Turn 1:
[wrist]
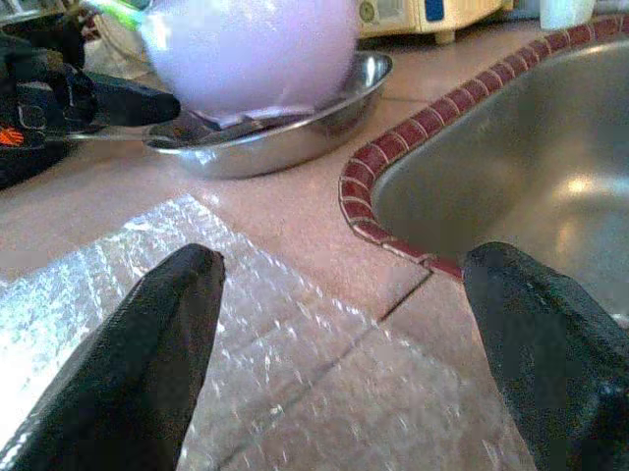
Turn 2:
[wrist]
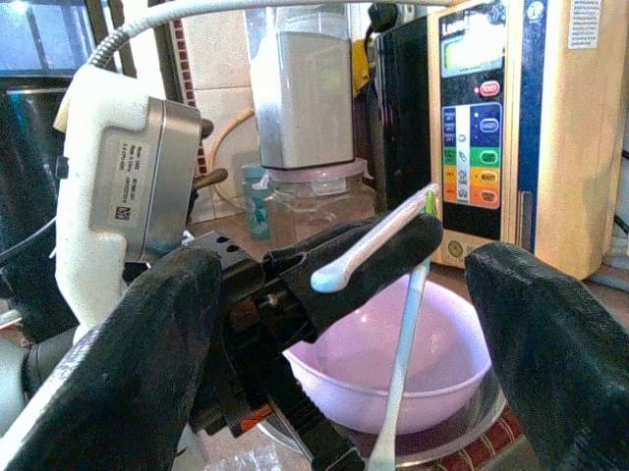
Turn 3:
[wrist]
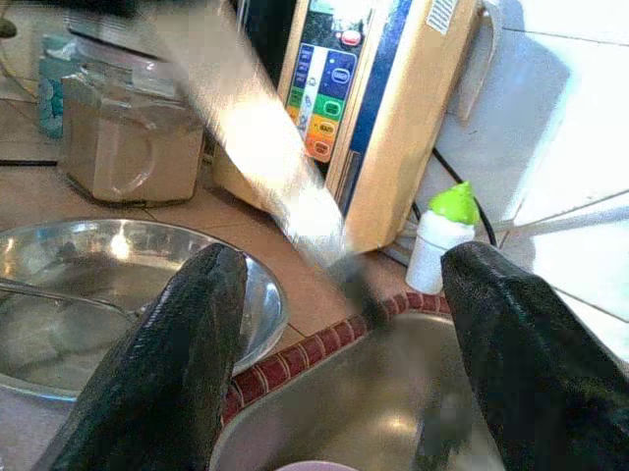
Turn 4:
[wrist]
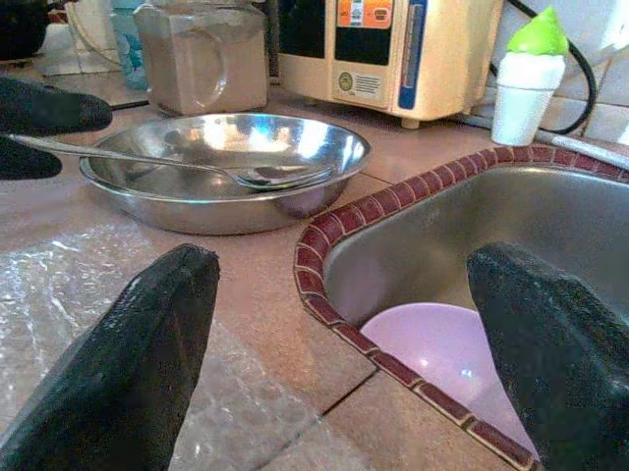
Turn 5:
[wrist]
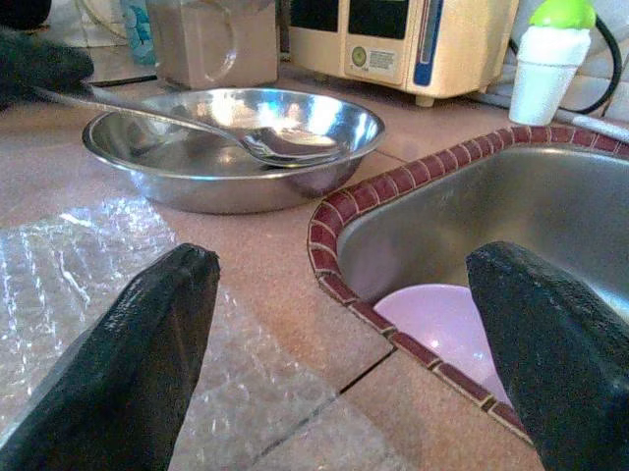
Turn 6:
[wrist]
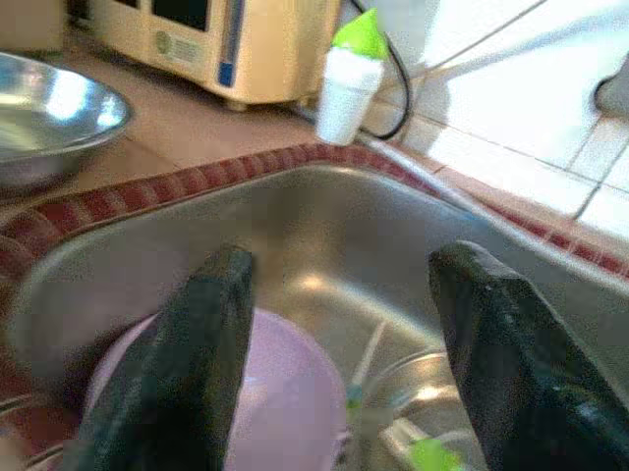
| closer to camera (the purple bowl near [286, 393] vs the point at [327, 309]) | the purple bowl near [286, 393] |
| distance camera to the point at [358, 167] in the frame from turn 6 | 37 cm |
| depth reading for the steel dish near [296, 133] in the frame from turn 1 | 22 cm |
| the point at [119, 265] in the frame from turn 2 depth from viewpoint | 11 cm |
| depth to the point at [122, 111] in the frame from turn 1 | 23 cm |
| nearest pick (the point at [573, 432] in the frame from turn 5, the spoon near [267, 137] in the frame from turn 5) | the point at [573, 432] in the frame from turn 5 |
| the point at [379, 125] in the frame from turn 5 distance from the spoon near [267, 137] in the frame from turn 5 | 9 cm |
